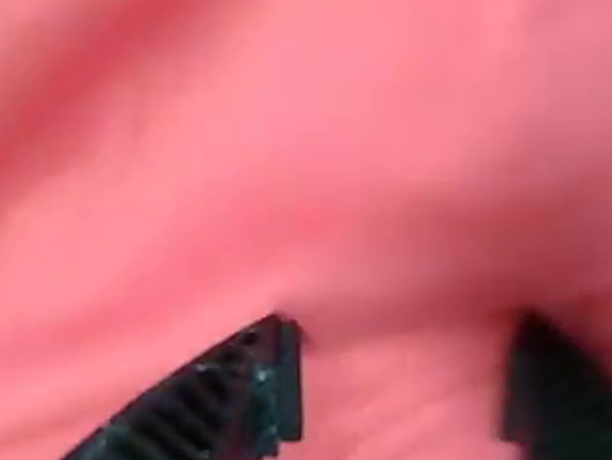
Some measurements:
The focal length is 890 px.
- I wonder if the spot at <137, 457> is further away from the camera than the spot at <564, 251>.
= no
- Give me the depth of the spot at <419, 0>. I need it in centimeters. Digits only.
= 11.4
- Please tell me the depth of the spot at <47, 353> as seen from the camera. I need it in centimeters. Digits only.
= 15.8
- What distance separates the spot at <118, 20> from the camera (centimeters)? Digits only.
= 12.3
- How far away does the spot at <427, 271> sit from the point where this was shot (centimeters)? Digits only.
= 13.3
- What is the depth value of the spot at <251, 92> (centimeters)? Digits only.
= 12.4
